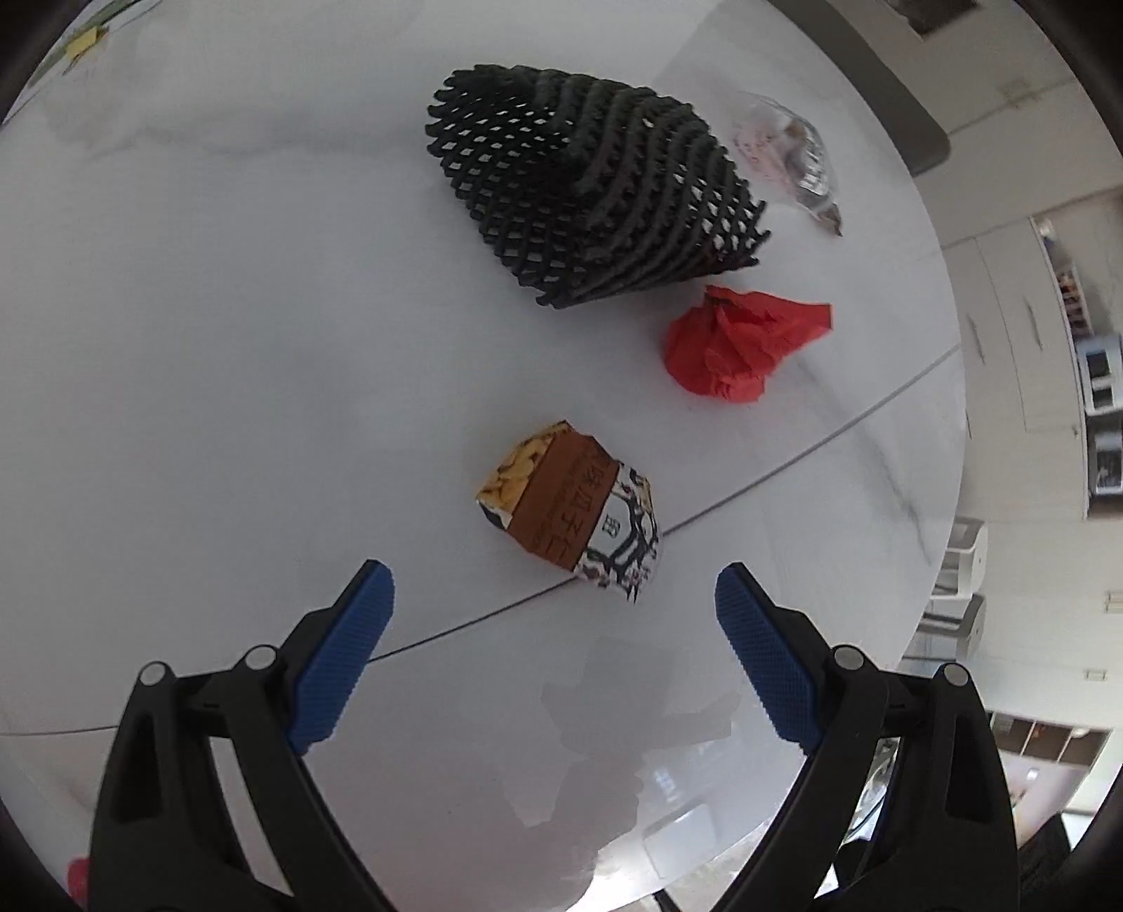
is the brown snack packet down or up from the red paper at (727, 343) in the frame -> down
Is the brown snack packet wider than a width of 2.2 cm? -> yes
